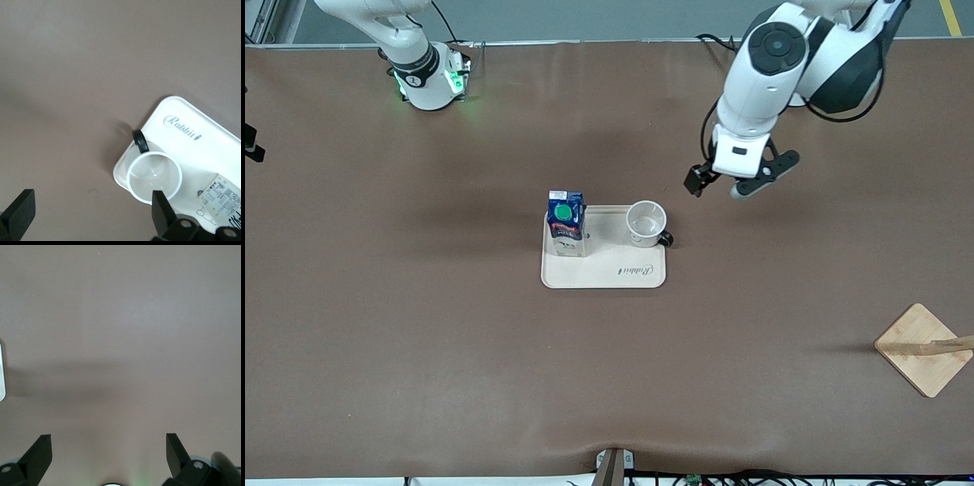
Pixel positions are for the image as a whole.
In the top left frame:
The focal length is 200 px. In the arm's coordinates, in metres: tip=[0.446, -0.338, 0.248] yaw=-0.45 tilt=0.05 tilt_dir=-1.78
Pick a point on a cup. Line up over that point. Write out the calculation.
Cup: pixel (154, 175)
Spot straight below the gripper: (99, 138)
Gap right in the picture ≈ 0.115 m
Gap up in the picture ≈ -0.082 m
Picture right, in the arm's axes = (cos(yaw), sin(yaw)) = (cos(-0.45), sin(-0.45)) = (0.900, -0.435)
Picture up, in the arm's axes = (-sin(yaw), cos(yaw)) = (0.435, 0.900)
Move = gap right · picture right + gap up · picture up = 0.115 · (0.900, -0.435) + (-0.082) · (0.435, 0.900) = (0.068, -0.124) m
Target = tip + move = (0.446, -0.338) + (0.068, -0.124) = (0.514, -0.462) m
Distance to move = √(0.068² + (-0.124)²) = 0.141 m
Lined up before the move (within 0.02 m)? 0.141 ≥ 0.02, so no
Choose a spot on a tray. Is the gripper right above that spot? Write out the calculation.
Tray: pixel (227, 153)
Spot straight below the gripper: (99, 138)
Gap right in the picture ≈ 0.273 m
Gap up in the picture ≈ -0.038 m
Picture right, in the arm's axes = (cos(yaw), sin(yaw)) = (cos(-0.45), sin(-0.45)) = (0.900, -0.435)
Picture up, in the arm's axes = (-sin(yaw), cos(yaw)) = (0.435, 0.900)
Move = gap right · picture right + gap up · picture up = 0.273 · (0.900, -0.435) + (-0.038) · (0.435, 0.900) = (0.229, -0.153) m
Target = tip + move = (0.446, -0.338) + (0.229, -0.153) = (0.675, -0.491) m
Distance to move = √(0.229² + (-0.153)²) = 0.275 m
Lined up (within 0.02 m)? 0.275 ≥ 0.02, so no
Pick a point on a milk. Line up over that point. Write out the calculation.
Milk: pixel (238, 205)
Spot straight below the gripper: (99, 138)
Gap right in the picture ≈ 0.247 m
Gap up in the picture ≈ -0.109 m
Picture right, in the arm's axes = (cos(yaw), sin(yaw)) = (cos(-0.45), sin(-0.45)) = (0.900, -0.435)
Picture up, in the arm's axes = (-sin(yaw), cos(yaw)) = (0.435, 0.900)
Move = gap right · picture right + gap up · picture up = 0.247 · (0.900, -0.435) + (-0.109) · (0.435, 0.900) = (0.175, -0.206) m
Target = tip + move = (0.446, -0.338) + (0.175, -0.206) = (0.621, -0.544) m
Distance to move = √(0.175² + (-0.206)²) = 0.270 m
Lined up before the move (within 0.02 m)? 0.270 ≥ 0.02, so no
